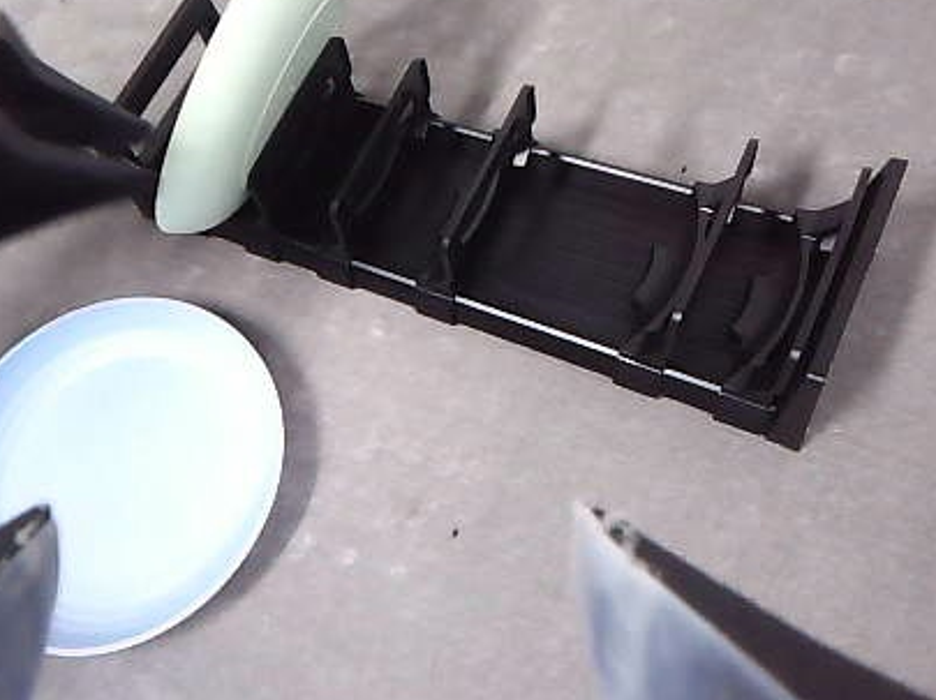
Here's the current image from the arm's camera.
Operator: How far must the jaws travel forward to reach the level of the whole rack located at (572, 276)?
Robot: The whole rack located at (572, 276): 16.4 inches.
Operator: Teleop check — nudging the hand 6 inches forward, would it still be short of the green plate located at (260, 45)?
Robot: yes
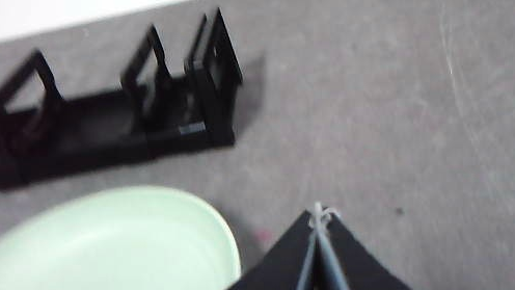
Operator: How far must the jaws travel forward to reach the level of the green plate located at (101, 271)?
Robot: The green plate located at (101, 271): 5.4 inches.
